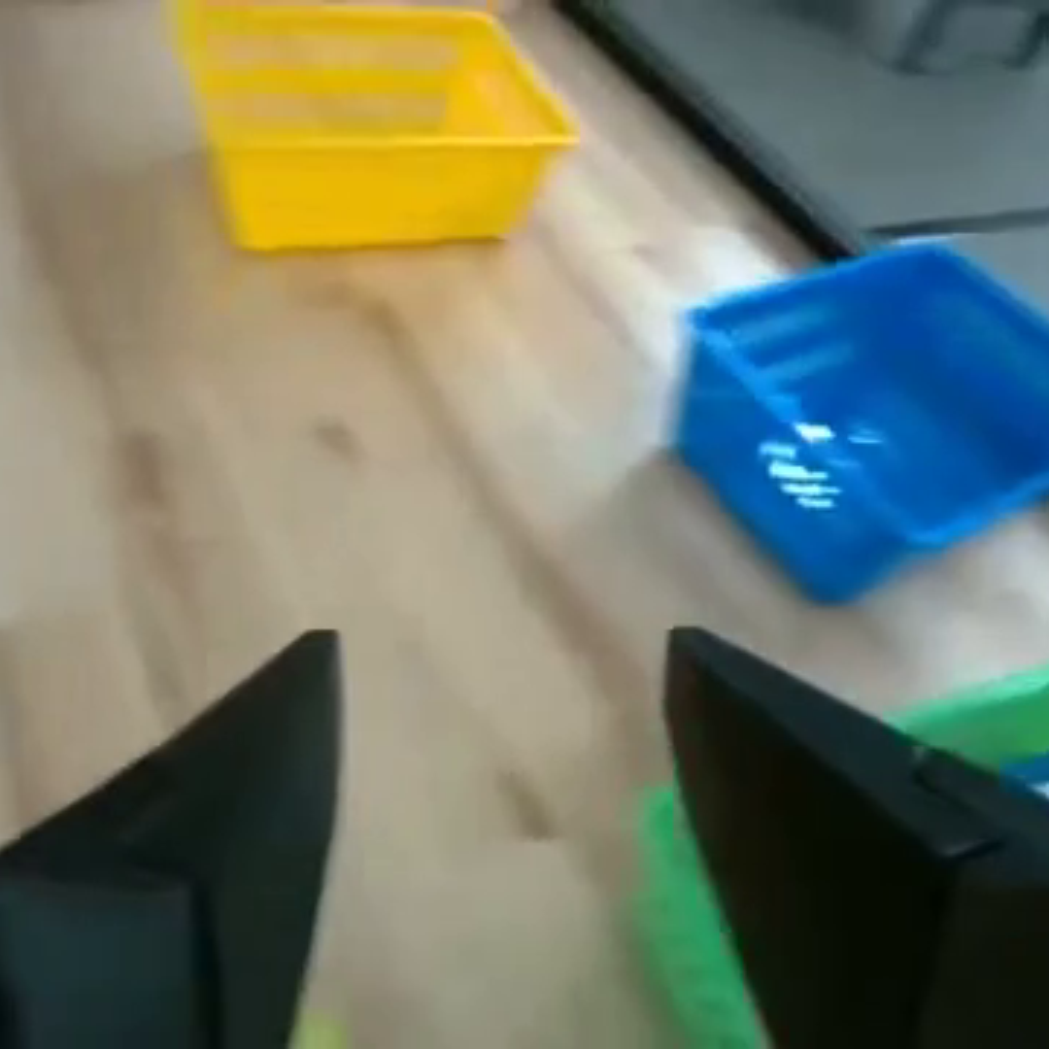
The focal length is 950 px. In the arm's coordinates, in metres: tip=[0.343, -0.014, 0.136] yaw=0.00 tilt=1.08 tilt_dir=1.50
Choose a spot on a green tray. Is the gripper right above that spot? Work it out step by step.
Green tray: pixel (1024, 741)
Going straight down, the gripper lands at: (395, 1014)
Offset right in the image ≈ 0.167 m
Offset up in the image ≈ 0.066 m
Image right, in the arm's axes = (cos(yaw), sin(yaw)) = (cos(0.00), sin(0.00)) = (1.000, 0.000)
Image up, in the arm's axes = (-sin(yaw), cos(yaw)) = (0.000, 1.000)
Move = offset right × image right + offset up × image up = 0.167 × (1.000, 0.000) + 0.066 × (0.000, 1.000) = (0.167, 0.066) m
New position = tip + move = (0.343, -0.014) + (0.167, 0.066) = (0.510, 0.052) m
Length of the move = √(0.167² + 0.066²) = 0.180 m
Lined up (within 0.02 m)? 0.180 ≥ 0.02, so no
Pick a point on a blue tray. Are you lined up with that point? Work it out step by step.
Blue tray: pixel (907, 380)
Going straight down, the gripper lands at: (395, 1014)
Offset right in the image ≈ 0.216 m
Offset up in the image ≈ 0.258 m
Image right, in the arm's axes = (cos(yaw), sin(yaw)) = (cos(0.00), sin(0.00)) = (1.000, 0.000)
Image up, in the arm's axes = (-sin(yaw), cos(yaw)) = (0.000, 1.000)
Move = offset right × image right + offset up × image up = 0.216 × (1.000, 0.000) + 0.258 × (0.000, 1.000) = (0.216, 0.258) m
New position = tip + move = (0.343, -0.014) + (0.216, 0.258) = (0.559, 0.244) m
Length of the move = √(0.216² + 0.258²) = 0.336 m
Lined up (within 0.02 m)? 0.336 ≥ 0.02, so no
